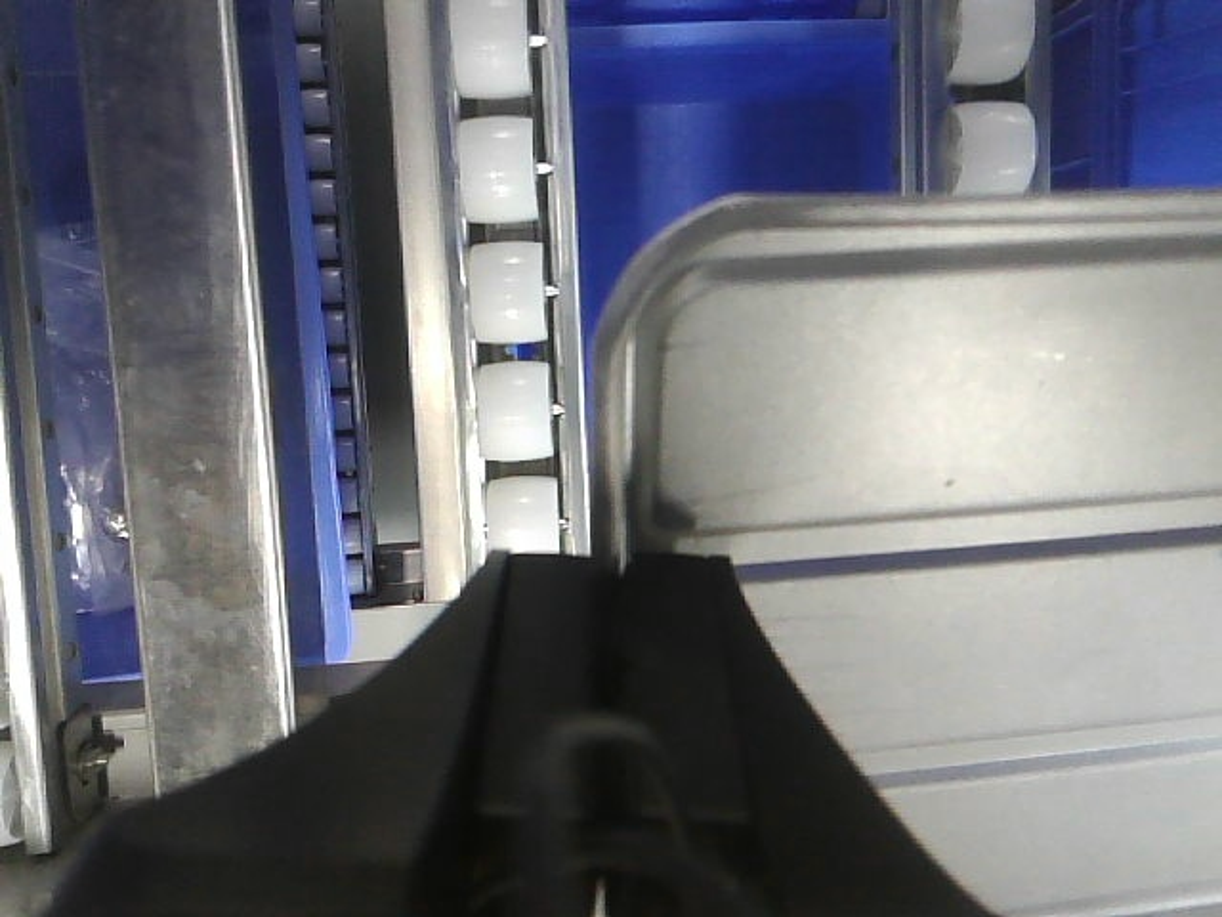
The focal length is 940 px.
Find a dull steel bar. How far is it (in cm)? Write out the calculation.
Position in the image: (191, 383)
Endpoints: (118, 396), (266, 383)
Apparent size = √((266 − 118)² + (396 − 383)²) = 149 px
True size ≈ 3.7 cm
Distance = focal length × true size / apparent size = 940 × 3.7 / 149 = 23.3 cm
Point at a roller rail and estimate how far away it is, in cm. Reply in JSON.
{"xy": [512, 306], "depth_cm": 27.3}
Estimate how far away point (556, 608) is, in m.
0.102
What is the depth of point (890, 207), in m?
0.112
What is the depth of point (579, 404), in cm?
27.8
